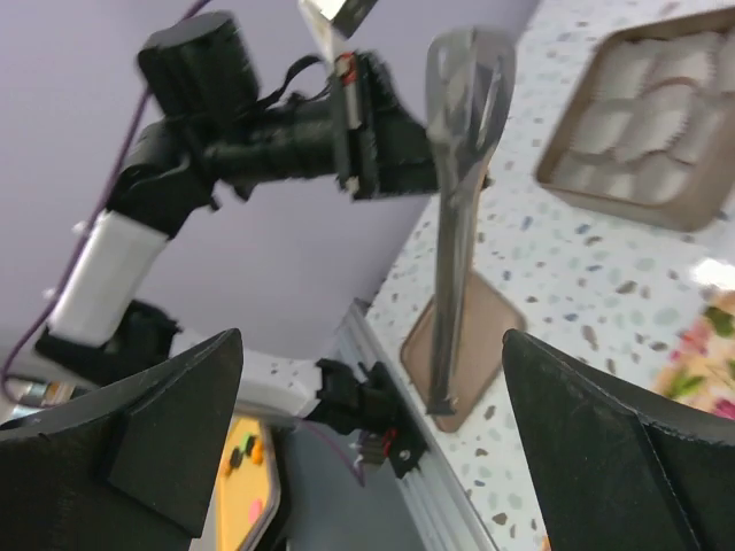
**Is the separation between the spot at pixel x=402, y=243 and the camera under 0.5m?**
no

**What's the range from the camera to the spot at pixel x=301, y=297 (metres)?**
Approximately 0.89m.

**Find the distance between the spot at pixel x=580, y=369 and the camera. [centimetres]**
Its depth is about 10cm.

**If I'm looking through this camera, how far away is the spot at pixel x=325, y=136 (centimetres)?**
Maybe 32cm.

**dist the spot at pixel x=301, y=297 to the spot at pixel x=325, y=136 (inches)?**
approx 24in

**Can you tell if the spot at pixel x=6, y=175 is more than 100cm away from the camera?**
no

